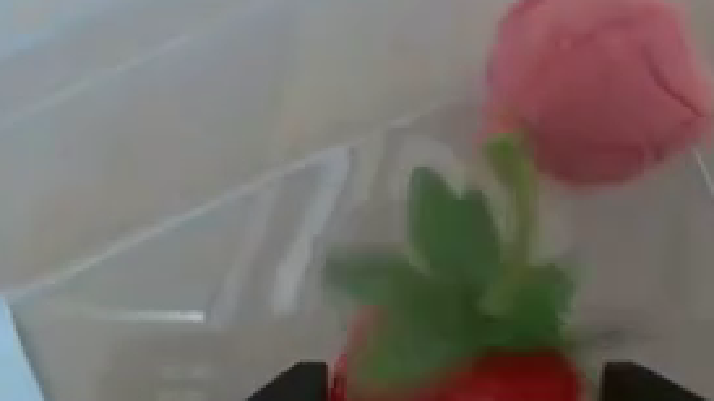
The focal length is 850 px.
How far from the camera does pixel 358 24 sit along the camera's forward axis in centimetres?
13.2

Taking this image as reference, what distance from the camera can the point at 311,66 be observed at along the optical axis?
13.2 cm

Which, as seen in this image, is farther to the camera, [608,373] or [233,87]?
[233,87]

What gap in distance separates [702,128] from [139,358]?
0.090m

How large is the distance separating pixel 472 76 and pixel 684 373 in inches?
2.21

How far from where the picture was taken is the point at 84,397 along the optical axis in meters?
0.131

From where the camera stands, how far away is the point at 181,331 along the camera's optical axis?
0.131 m

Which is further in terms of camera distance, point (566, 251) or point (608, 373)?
point (566, 251)

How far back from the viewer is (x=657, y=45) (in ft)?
0.367

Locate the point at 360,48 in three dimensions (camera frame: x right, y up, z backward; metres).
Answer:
(0.001, 0.023, -0.132)

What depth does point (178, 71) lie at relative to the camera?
13.3 centimetres

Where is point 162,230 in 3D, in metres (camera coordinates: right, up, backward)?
(-0.030, -0.005, -0.132)

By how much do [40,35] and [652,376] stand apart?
0.338ft

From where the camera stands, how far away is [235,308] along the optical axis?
0.131 metres

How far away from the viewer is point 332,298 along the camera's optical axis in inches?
5.13

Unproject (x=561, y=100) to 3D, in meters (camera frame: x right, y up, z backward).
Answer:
(0.028, 0.013, -0.114)

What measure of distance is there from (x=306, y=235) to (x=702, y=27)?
0.069 meters

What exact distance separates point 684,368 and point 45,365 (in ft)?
0.325

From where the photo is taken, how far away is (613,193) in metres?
0.129
